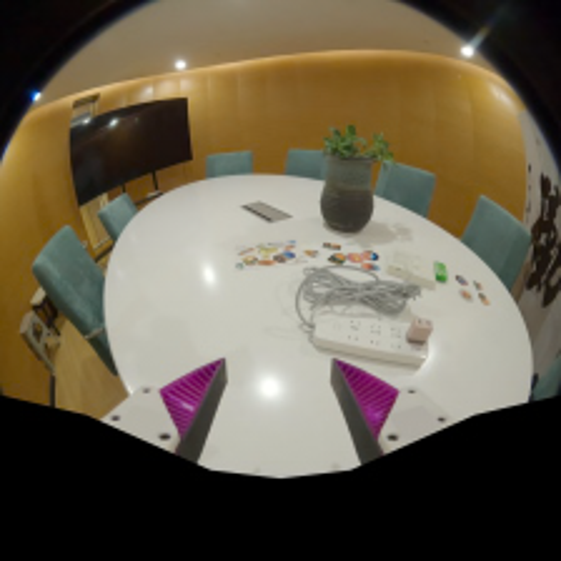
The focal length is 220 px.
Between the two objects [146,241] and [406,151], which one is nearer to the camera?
[146,241]

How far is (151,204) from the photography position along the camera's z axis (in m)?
1.40

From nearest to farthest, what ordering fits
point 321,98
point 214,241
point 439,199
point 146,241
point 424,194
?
point 214,241 → point 146,241 → point 424,194 → point 439,199 → point 321,98

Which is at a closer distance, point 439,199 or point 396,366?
point 396,366

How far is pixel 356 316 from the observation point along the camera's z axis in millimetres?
449

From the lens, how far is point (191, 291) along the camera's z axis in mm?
543

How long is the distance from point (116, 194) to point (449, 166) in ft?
15.08

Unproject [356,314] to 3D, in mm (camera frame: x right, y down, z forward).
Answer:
(166, 76, 457)

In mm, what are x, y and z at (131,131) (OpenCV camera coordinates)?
(-1718, -1705, 1577)

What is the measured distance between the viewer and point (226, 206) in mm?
1101

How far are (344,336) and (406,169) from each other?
1495mm

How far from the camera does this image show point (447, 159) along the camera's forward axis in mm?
1612

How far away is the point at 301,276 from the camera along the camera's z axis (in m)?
0.57

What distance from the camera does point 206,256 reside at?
681mm

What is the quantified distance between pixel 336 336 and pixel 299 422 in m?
0.16

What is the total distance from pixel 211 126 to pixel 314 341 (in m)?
3.60

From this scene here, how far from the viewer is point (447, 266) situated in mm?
584

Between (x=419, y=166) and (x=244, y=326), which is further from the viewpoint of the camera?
(x=419, y=166)

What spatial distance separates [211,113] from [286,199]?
9.232 ft

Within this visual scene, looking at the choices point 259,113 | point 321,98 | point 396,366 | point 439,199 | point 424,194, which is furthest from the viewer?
point 259,113

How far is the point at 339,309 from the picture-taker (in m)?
0.47

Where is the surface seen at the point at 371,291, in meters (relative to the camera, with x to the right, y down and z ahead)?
(0.195, 0.026, 0.442)

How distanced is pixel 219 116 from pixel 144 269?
10.588ft
